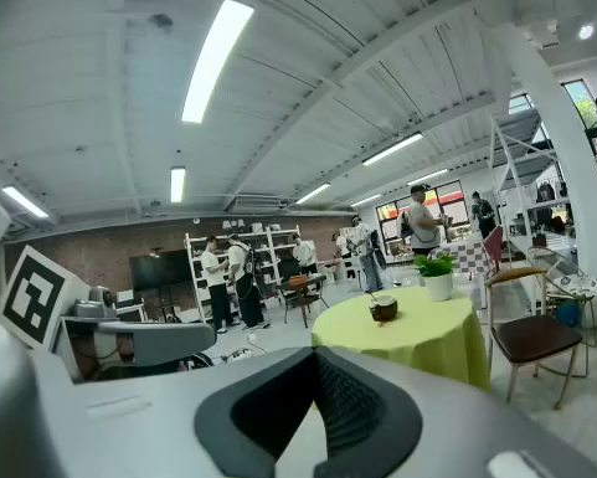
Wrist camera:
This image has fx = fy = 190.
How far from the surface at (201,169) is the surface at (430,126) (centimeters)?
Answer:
roughly 378 centimeters
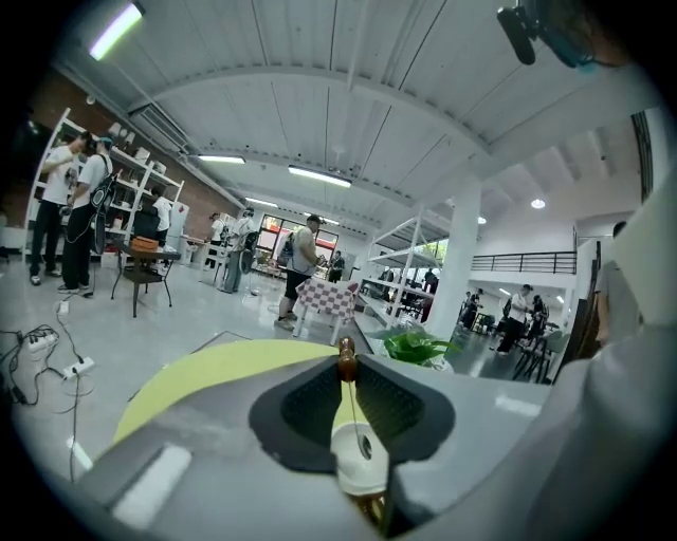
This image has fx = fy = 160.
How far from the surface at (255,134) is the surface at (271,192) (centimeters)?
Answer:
roughly 215 centimeters
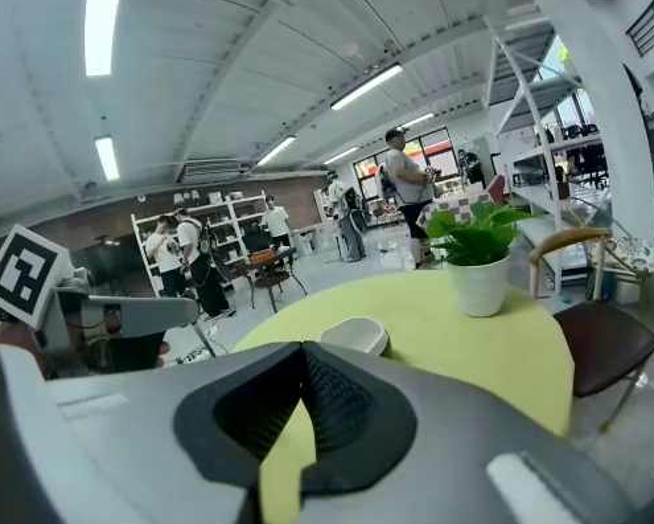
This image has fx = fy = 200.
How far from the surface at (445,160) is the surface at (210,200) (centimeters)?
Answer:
roughly 532 centimeters
